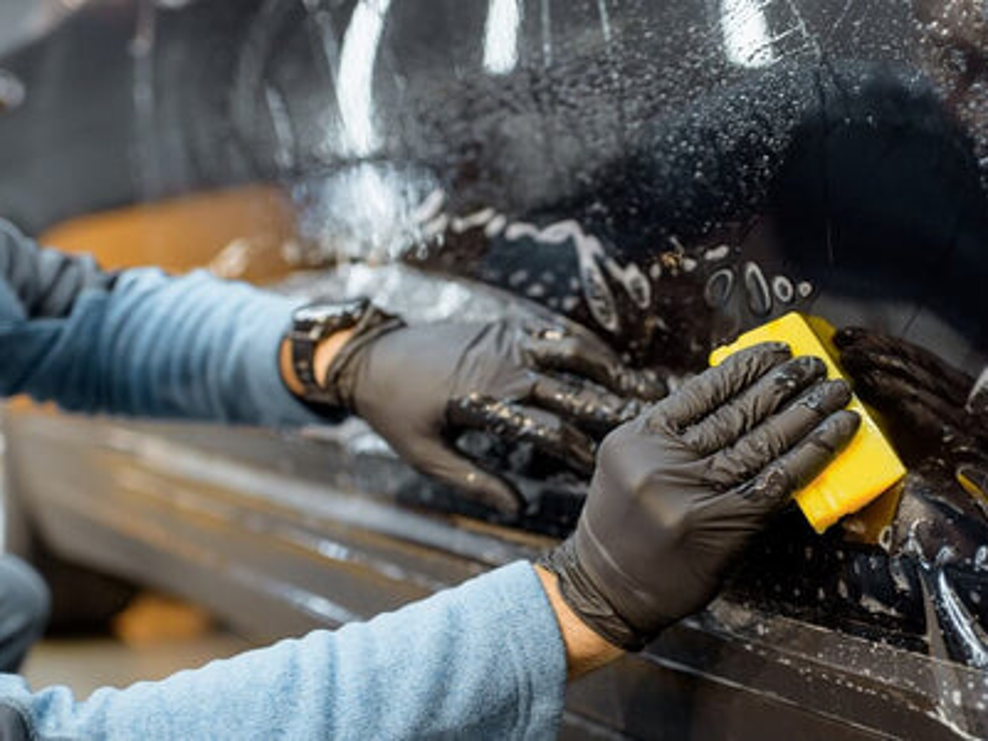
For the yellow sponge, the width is 5.7 cm.
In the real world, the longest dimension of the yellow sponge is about 10.5 cm.
